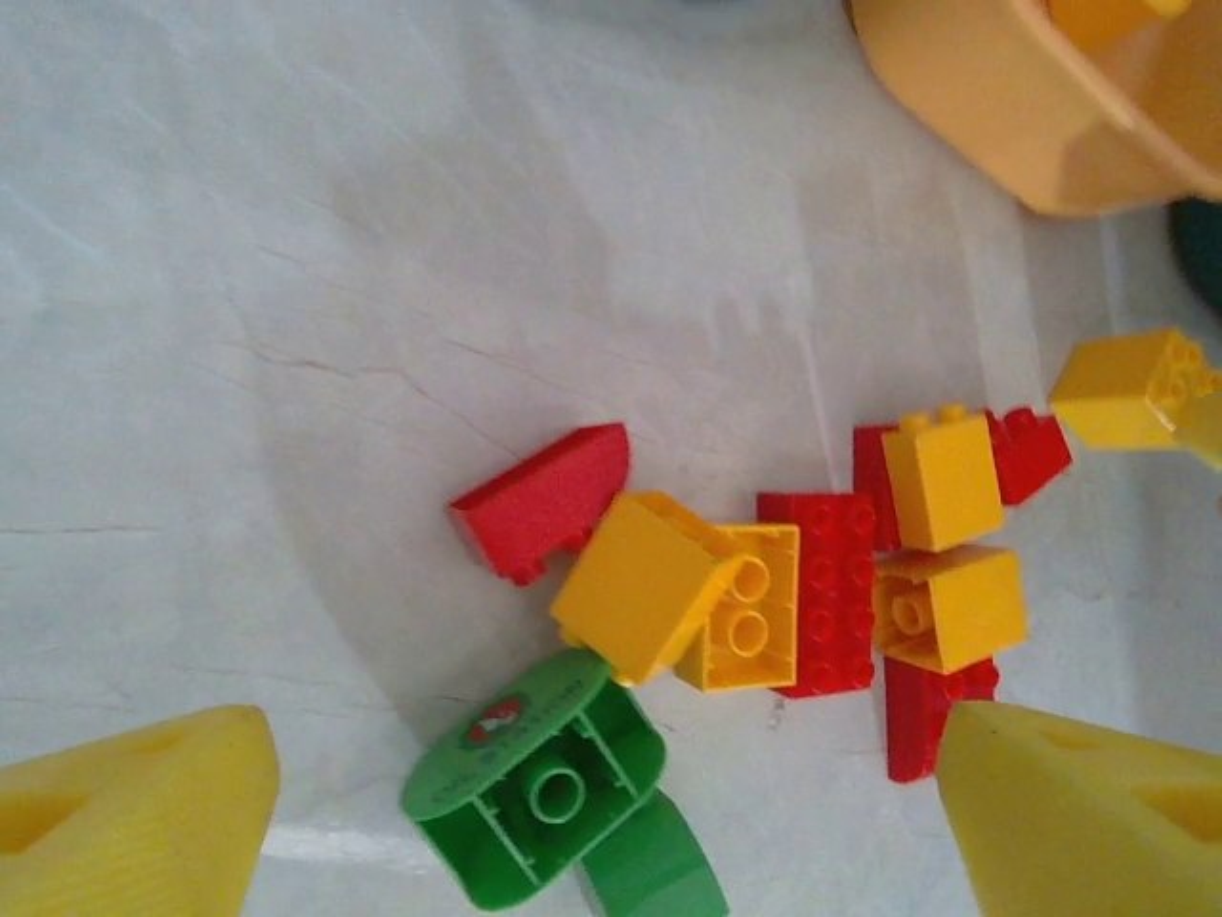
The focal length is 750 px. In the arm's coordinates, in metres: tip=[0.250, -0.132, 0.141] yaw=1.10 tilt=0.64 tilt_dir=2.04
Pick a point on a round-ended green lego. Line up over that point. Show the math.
Round-ended green lego: at (558, 759)
Where the gripper would land: (423, 609)
Gap right in the image: about 0.026 m
Gap up in the image: about -0.033 m
Image right, in the arm's axes = (cos(yaw), sin(yaw)) = (cos(1.10), sin(1.10)) = (0.454, 0.891)
Image up, in the arm's axes = (-sin(yaw), cos(yaw)) = (-0.891, 0.454)
Move = gap right * image right + gap up * image up = 0.026 * (0.454, 0.891) + (-0.033) * (-0.891, 0.454) = (0.041, 0.008) m
New position = tip + move = (0.250, -0.132) + (0.041, 0.008) = (0.291, -0.124) m
Length of the move = sqrt(0.041^2 + 0.008^2) = 0.042 m
Lined up already (within 0.02 m)? 0.042 >= 0.02, so no
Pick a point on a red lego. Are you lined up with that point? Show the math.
Red lego: at (541, 507)
Where the gripper would land: (423, 609)
Gap right in the image: about 0.023 m
Gap up in the image: about 0.027 m
Image right, in the arm's axes = (cos(yaw), sin(yaw)) = (cos(1.10), sin(1.10)) = (0.454, 0.891)
Image up, in the arm's axes = (-sin(yaw), cos(yaw)) = (-0.891, 0.454)
Move = gap right * image right + gap up * image up = 0.023 * (0.454, 0.891) + 0.027 * (-0.891, 0.454) = (-0.014, 0.033) m
New position = tip + move = (0.250, -0.132) + (-0.014, 0.033) = (0.236, -0.099) m
Length of the move = sqrt((-0.014)^2 + 0.033^2) = 0.036 m
Lined up (within 0.02 m)? 0.036 >= 0.02, so no
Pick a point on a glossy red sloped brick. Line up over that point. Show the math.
Glossy red sloped brick: at (1028, 440)
Where the gripper would land: (423, 609)
Gap right in the image: about 0.193 m
Gap up in the image: about 0.048 m
Image right, in the arm's axes = (cos(yaw), sin(yaw)) = (cos(1.10), sin(1.10)) = (0.454, 0.891)
Image up, in the arm's axes = (-sin(yaw), cos(yaw)) = (-0.891, 0.454)
Move = gap right * image right + gap up * image up = 0.193 * (0.454, 0.891) + 0.048 * (-0.891, 0.454) = (0.045, 0.194) m
New position = tip + move = (0.250, -0.132) + (0.045, 0.194) = (0.295, 0.062) m
Length of the move = sqrt(0.045^2 + 0.194^2) = 0.199 m
Lined up already (within 0.02 m)? 0.199 >= 0.02, so no
